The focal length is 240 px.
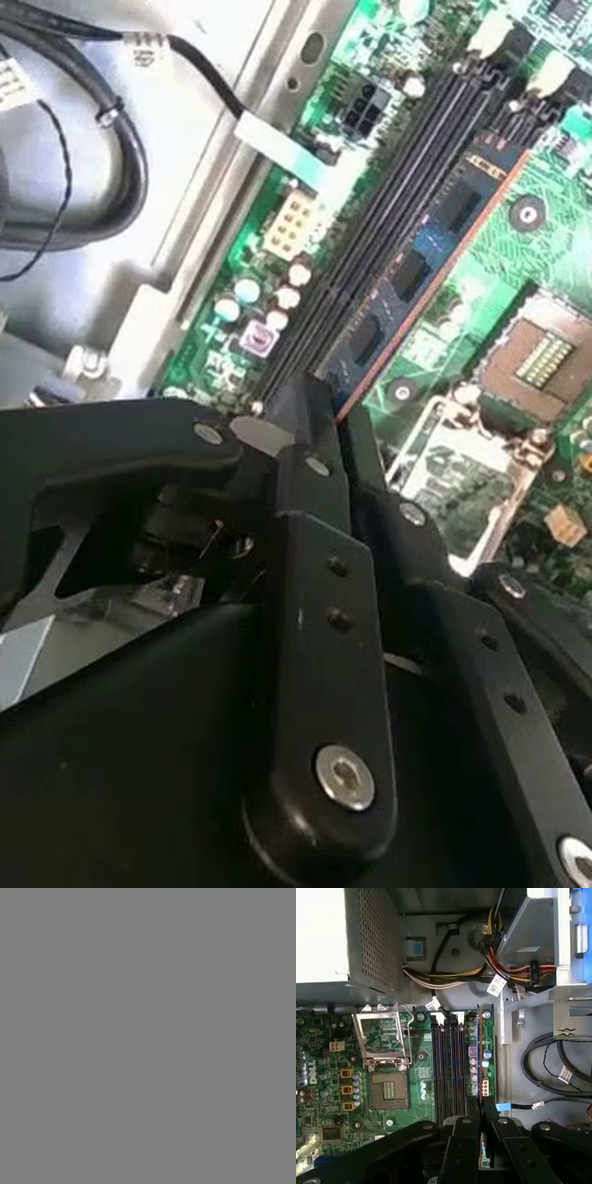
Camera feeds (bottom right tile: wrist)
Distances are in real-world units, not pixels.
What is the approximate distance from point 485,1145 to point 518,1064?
0.166 metres

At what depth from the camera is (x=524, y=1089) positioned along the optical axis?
28.1 centimetres

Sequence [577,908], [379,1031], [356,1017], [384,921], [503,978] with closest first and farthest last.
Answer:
[577,908] < [384,921] < [503,978] < [356,1017] < [379,1031]

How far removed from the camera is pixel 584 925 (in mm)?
113

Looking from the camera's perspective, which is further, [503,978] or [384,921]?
[503,978]

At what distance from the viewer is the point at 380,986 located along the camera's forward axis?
179 millimetres

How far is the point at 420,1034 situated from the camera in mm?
271

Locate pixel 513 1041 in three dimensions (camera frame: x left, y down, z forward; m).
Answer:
(-0.081, 0.006, 0.279)

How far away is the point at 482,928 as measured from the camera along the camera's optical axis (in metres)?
0.272

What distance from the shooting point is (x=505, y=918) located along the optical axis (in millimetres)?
182

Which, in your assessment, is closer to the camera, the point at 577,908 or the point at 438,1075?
the point at 577,908

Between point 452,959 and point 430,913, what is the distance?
56 millimetres

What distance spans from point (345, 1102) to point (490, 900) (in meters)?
0.260

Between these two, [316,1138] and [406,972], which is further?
[316,1138]

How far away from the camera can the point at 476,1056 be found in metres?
0.261

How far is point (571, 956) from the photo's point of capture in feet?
0.387

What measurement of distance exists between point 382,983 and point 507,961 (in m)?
0.126

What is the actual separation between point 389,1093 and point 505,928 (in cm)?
20.2

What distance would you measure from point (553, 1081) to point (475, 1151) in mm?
223

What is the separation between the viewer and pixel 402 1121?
0.909 ft

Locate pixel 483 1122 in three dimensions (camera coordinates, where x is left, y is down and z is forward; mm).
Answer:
(-23, 49, 136)

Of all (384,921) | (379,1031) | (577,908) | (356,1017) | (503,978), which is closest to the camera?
(577,908)

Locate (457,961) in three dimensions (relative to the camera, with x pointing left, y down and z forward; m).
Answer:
(-0.015, -0.084, 0.274)
